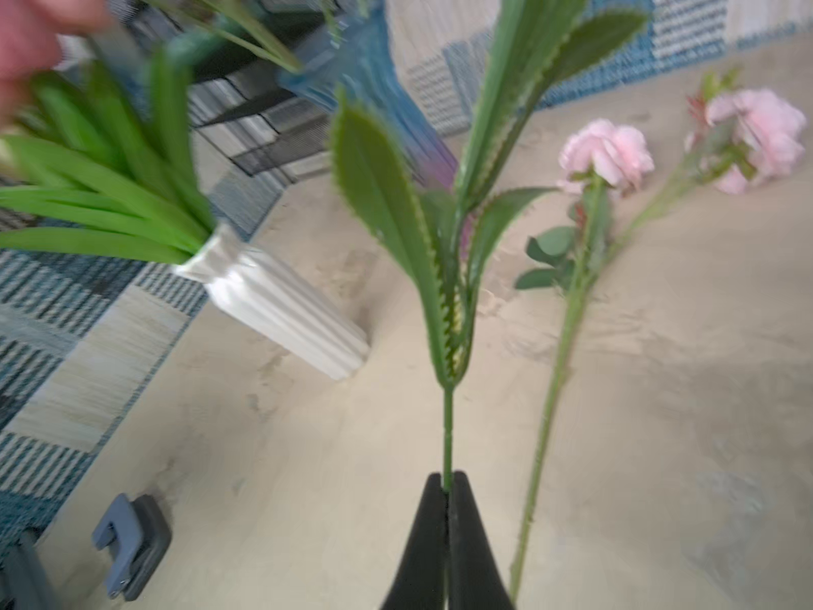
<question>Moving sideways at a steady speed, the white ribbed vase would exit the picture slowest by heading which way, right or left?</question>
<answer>right</answer>
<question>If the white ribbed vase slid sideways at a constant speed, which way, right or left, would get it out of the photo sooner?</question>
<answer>left</answer>
